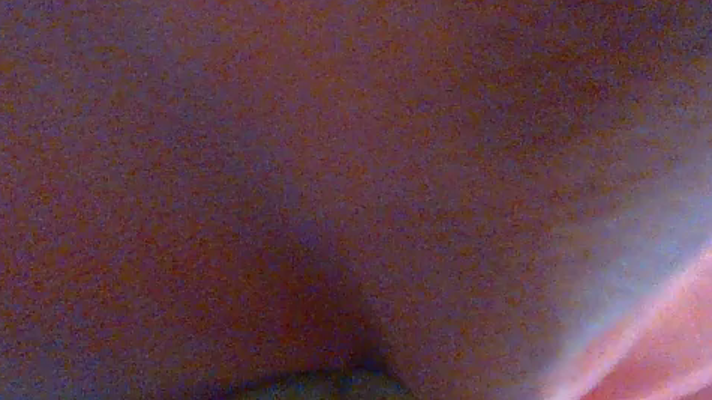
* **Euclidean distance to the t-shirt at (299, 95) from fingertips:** 5cm
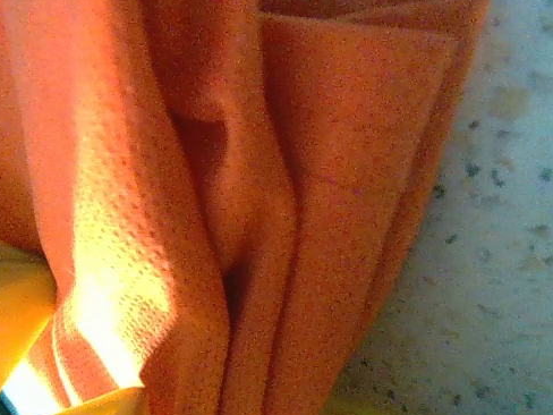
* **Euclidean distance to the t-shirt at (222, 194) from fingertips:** 5cm
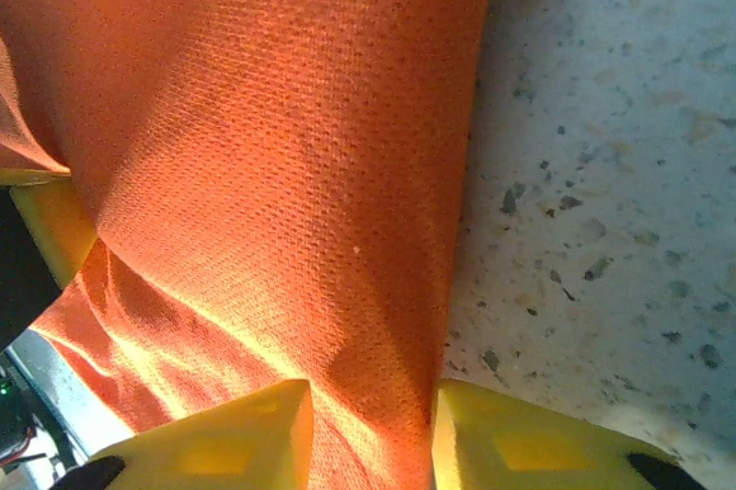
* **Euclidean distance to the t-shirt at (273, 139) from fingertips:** 5cm
